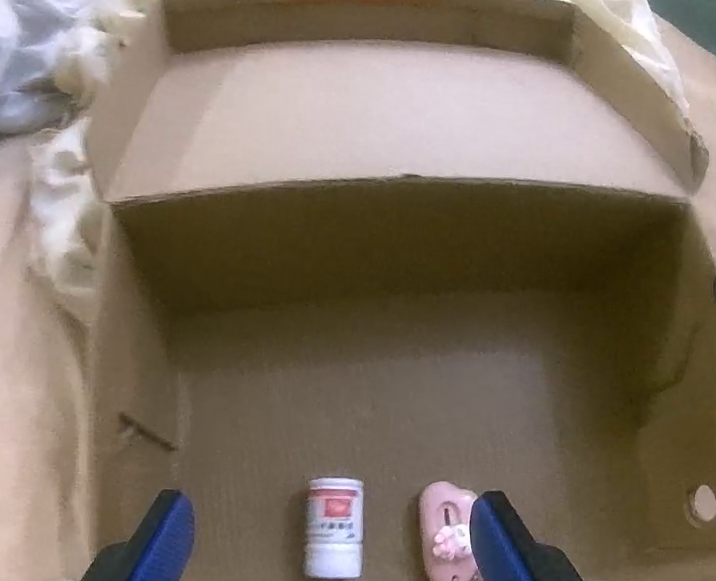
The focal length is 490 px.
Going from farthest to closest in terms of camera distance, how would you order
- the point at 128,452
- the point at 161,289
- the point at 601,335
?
the point at 601,335, the point at 161,289, the point at 128,452

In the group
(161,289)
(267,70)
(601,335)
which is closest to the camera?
(161,289)

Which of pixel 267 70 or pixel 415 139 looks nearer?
pixel 415 139

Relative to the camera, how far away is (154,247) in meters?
0.208

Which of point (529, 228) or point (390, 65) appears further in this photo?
point (390, 65)

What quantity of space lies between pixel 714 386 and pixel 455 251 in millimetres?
154

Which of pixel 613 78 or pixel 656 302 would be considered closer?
pixel 656 302

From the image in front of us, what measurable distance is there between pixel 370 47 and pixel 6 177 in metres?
0.335

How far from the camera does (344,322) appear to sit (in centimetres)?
28.0

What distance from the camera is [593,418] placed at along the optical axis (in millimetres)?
265

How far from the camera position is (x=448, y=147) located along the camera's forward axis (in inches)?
8.50

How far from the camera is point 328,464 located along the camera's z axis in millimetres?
241

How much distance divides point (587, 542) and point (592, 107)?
25.8 cm

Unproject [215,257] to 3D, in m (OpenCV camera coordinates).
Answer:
(-0.066, -0.017, 0.226)

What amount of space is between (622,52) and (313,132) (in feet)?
0.703

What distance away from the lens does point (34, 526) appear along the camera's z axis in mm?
202

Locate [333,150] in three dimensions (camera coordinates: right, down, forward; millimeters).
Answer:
(-10, -61, 208)

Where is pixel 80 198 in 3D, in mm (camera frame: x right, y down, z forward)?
(-180, -67, 286)

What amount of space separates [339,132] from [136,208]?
9.5 cm

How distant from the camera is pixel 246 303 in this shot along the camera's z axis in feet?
0.893

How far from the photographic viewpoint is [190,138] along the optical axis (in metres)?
0.214

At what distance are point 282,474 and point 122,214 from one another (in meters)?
0.149

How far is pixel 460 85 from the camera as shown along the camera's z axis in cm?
26.4
